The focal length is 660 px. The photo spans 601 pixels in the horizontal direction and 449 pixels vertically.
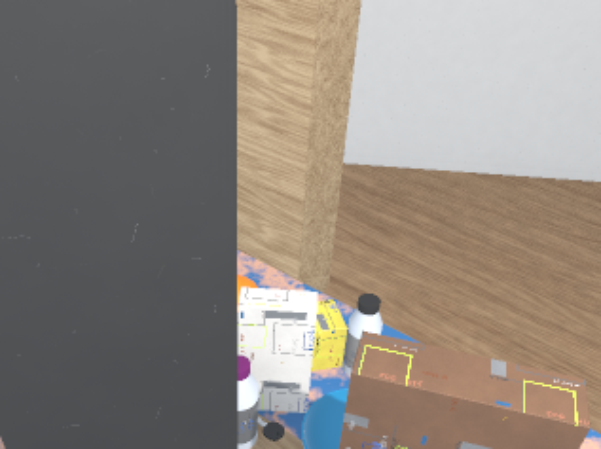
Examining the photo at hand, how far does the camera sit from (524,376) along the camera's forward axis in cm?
54.0

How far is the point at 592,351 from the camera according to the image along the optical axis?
2.290 metres

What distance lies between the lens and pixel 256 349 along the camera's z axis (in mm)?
799

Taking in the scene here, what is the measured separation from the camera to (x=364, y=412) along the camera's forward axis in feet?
1.814

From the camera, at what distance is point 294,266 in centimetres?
223.1

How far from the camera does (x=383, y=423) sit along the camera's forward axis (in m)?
0.555

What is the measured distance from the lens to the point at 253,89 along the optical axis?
79.01 inches

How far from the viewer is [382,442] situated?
56.9cm

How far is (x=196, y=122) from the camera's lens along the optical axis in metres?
0.439
